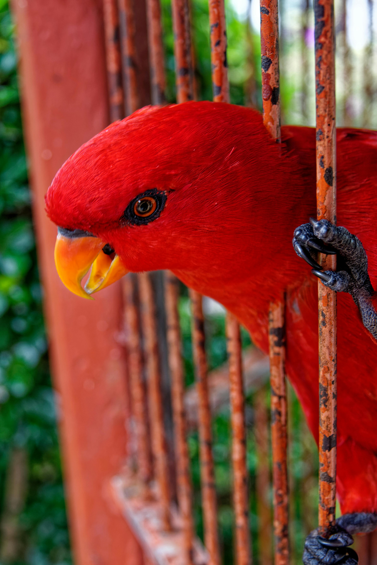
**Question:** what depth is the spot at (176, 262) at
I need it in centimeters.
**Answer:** approximately 13.7 cm

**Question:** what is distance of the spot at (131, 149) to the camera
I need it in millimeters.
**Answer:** approximately 123 mm

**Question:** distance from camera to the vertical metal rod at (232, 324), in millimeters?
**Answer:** approximately 159 mm

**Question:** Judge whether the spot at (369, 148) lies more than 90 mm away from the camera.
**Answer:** yes

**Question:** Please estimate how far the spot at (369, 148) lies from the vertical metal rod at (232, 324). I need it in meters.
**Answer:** approximately 0.054 m

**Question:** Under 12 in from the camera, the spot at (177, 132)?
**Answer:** yes

